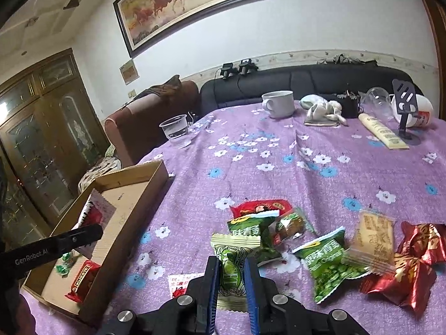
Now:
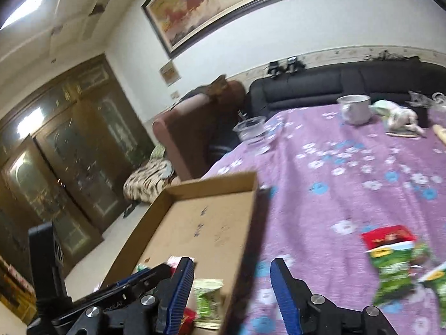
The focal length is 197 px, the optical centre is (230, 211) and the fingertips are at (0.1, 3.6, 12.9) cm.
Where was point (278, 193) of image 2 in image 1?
[177, 179]
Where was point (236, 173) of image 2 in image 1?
[147, 163]
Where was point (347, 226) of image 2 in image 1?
[225, 202]
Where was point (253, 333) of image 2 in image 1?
[126, 287]
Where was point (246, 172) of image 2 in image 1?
[155, 162]
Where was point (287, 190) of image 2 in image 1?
[184, 176]
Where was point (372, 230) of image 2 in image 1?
[242, 203]
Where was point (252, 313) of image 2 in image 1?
[130, 271]
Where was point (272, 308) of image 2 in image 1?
[144, 269]
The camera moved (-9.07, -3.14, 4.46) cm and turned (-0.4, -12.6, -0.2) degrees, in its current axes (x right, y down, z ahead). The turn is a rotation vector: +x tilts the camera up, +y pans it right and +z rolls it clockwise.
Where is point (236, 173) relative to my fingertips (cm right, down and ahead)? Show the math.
In image 1: (147, 163)
Lens distortion: too large to triangulate
Depth by eye ≈ 33.1 cm
Right of the camera = (x - centre x) × depth / focal length = (236 - 230) × 33.1 / 197 = 1.0 cm
Down from the camera = (y - centre y) × depth / focal length = (173 - 211) × 33.1 / 197 = -6.4 cm
From the fingertips = (right, down, depth) - fingertips = (1.0, -6.4, 33.1) - (0.1, 3.6, 12.9) = (0.9, -10.0, 20.2) cm
Is that point where the fingertips would close? no
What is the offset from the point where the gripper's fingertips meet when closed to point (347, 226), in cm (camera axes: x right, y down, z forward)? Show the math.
In image 1: (225, 202)
Lens distortion: too large to triangulate
Depth by eye ≈ 20.8 cm
Right of the camera ≈ 14.3 cm
Down from the camera ≈ 1.8 cm
From the fingertips = (right, down, depth) - fingertips = (14.3, 1.8, 20.8) - (0.1, 3.6, 12.9) = (14.2, -1.8, 7.9) cm
Is that point where the fingertips would close? no
